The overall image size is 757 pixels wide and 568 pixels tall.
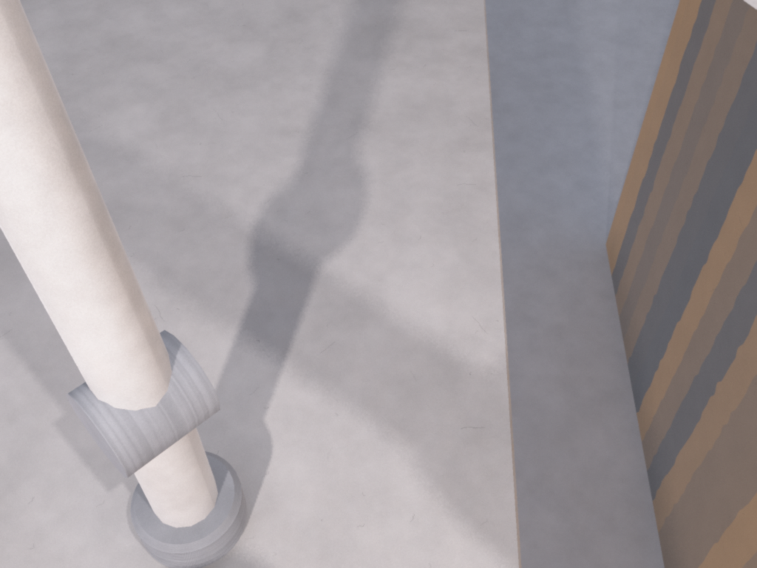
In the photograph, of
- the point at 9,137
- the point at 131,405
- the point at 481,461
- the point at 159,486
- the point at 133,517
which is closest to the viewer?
the point at 9,137

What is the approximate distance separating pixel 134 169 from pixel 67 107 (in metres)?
0.133

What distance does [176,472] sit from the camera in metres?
0.448

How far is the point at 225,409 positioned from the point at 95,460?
97 millimetres

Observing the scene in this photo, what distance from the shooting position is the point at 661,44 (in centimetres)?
211.3

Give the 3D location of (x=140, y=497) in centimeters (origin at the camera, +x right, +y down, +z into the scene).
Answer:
(-15.3, 13.7, 51.1)

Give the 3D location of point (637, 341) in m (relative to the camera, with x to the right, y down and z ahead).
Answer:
(0.452, 0.100, 1.390)

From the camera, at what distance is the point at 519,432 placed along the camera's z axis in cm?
136.0

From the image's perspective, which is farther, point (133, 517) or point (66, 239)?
point (133, 517)

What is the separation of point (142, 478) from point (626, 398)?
3.645 feet

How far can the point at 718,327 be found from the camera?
3.380ft

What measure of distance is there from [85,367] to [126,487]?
0.681 feet

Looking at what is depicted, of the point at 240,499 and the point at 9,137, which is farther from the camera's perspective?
the point at 240,499

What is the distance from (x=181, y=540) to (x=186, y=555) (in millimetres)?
11

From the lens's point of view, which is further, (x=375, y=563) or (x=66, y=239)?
(x=375, y=563)

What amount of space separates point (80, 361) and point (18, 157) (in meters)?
0.117

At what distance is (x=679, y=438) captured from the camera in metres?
1.163

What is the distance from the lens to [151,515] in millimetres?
502

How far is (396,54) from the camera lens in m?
0.891

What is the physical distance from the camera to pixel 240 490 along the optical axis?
1.696 ft

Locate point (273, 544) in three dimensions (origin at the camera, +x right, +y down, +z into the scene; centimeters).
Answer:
(-6.9, 17.2, 52.6)

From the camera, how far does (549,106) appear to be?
6.381 feet

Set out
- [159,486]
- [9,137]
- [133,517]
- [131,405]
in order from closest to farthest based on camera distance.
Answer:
[9,137], [131,405], [159,486], [133,517]
